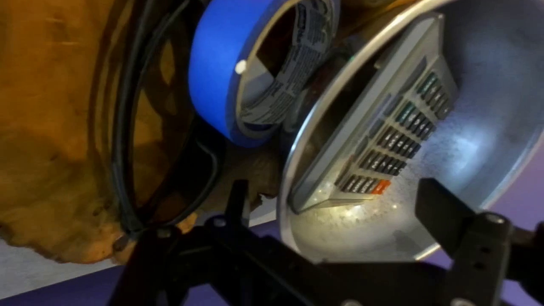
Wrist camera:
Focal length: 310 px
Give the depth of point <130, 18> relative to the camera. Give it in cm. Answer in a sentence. That's 14.2 centimeters.
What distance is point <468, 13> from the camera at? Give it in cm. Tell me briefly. 16.8 centimeters from the camera.
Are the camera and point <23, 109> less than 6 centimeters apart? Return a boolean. False
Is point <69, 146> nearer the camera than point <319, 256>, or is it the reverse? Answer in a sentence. Point <69, 146> is nearer.
